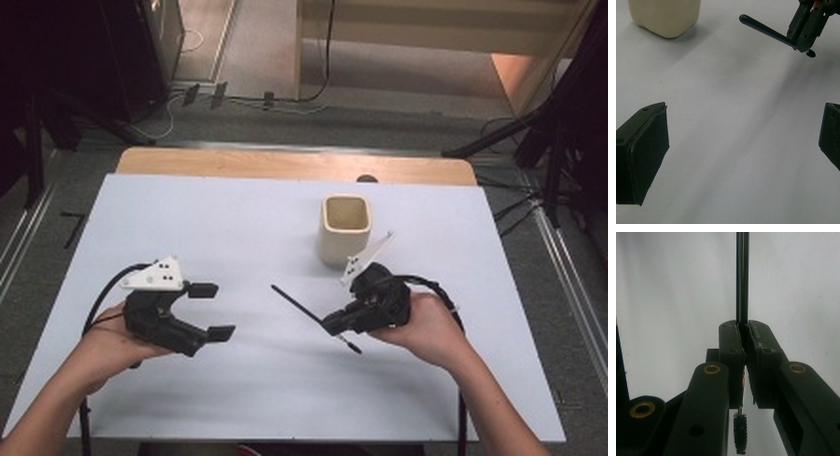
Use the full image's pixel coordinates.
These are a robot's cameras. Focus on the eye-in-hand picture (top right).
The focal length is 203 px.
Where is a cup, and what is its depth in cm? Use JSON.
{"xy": [666, 16], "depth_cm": 25.5}
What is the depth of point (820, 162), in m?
0.22
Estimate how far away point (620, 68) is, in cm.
23.8
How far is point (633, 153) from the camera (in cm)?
6.8
